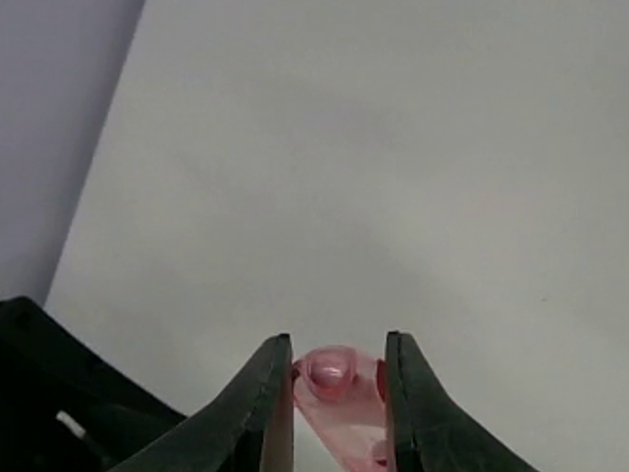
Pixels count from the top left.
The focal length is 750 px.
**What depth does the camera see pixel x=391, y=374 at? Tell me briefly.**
In this image, the depth of pixel x=391, y=374 is roughly 11.9 centimeters.

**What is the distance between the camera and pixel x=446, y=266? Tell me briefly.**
In this image, the depth of pixel x=446, y=266 is roughly 42.5 centimeters.

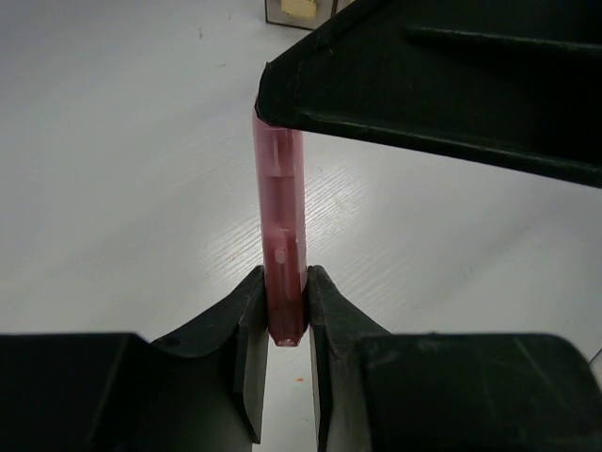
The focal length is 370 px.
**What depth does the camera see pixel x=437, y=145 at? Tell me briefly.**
In this image, the depth of pixel x=437, y=145 is roughly 8.7 centimeters.

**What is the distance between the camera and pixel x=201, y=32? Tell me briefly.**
In this image, the depth of pixel x=201, y=32 is roughly 41.8 centimeters.

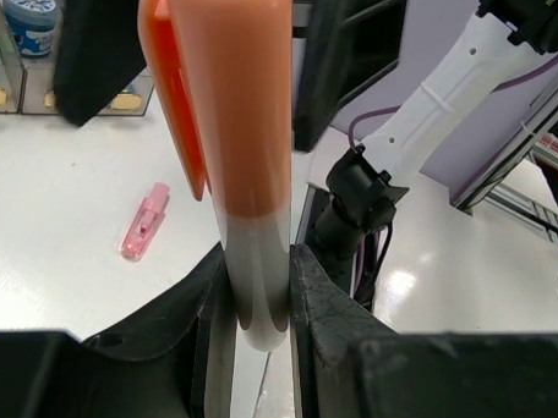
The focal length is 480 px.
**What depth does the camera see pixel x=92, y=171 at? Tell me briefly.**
In this image, the depth of pixel x=92, y=171 is roughly 55.1 centimeters.

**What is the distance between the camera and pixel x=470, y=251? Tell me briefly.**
In this image, the depth of pixel x=470, y=251 is roughly 79.2 centimeters.

